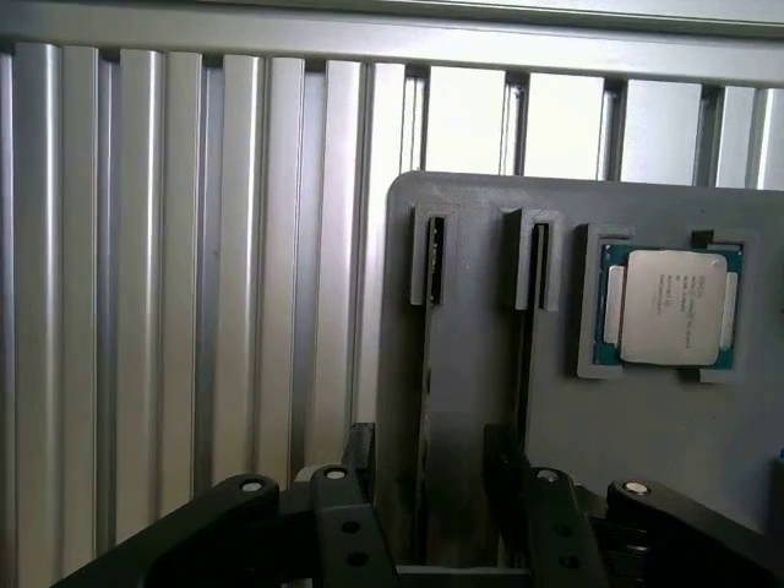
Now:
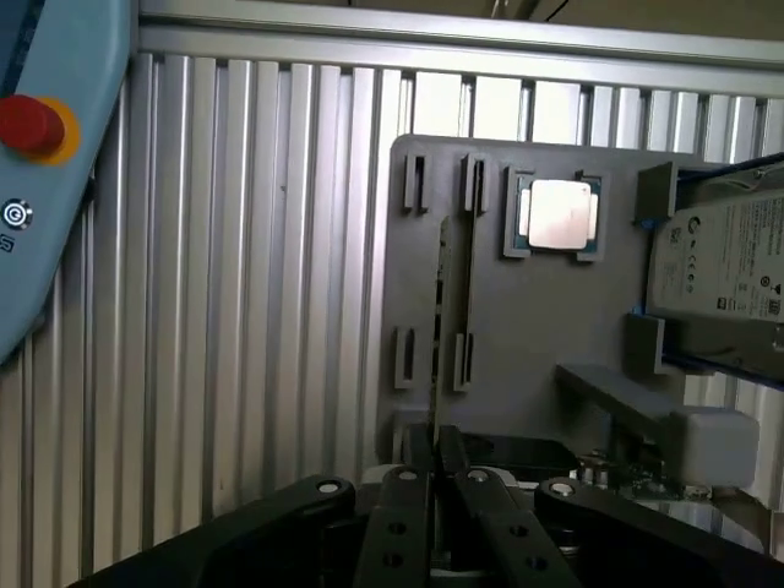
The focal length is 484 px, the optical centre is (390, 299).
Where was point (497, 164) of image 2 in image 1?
[567, 221]
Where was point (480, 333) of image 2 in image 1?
hidden
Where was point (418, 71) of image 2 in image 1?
[434, 65]
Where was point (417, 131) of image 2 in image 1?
[432, 165]
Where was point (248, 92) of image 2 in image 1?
[154, 102]
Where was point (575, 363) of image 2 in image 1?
hidden
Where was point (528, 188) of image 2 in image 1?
[621, 263]
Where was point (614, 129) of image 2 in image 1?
[755, 157]
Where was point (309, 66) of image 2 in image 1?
[253, 59]
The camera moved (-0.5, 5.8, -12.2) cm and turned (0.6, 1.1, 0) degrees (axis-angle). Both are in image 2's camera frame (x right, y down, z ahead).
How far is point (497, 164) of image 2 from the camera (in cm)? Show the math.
In image 1: (567, 221)
Lens distortion: small
With the camera's turn undone = (567, 221) rotated by (-0.6, -1.1, 0) degrees = (556, 227)
Disparity in y = 227 - 164 = 63 px
Pixels from centre = 227 - 299 = -72 px
Depth = (focal length * move down - pixels from centre * move ahead) / disparity = (484 * 5.8 - (-72) * (-12.2)) / 63 = (2807.2 - 878.4) / 63 = 1928.8 / 63 = 30.6 cm
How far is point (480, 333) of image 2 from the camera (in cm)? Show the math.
In image 1: hidden, so can't triangulate
Estimated depth ~ 31.5 cm
